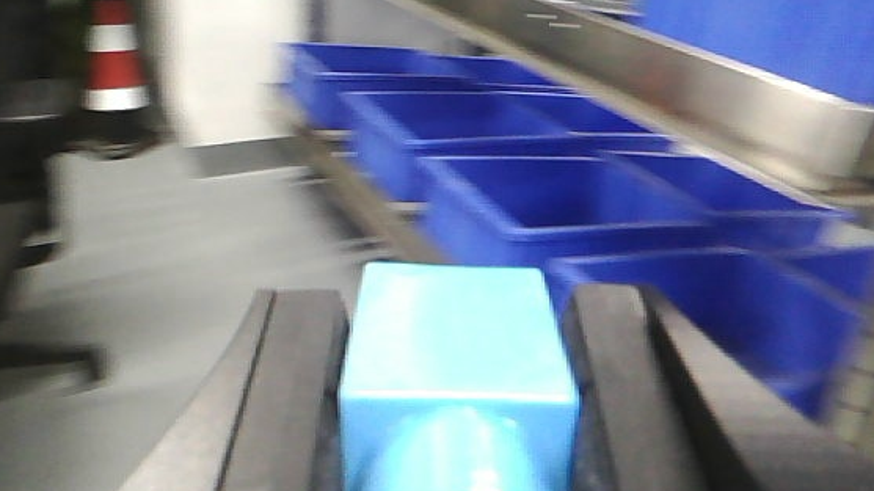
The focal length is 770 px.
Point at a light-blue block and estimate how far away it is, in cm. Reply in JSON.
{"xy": [457, 383], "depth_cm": 9.4}
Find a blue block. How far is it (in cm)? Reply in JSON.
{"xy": [523, 190], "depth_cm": 179.1}
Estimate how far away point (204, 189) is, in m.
2.47
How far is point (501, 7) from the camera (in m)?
1.29
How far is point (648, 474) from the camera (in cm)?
7.8
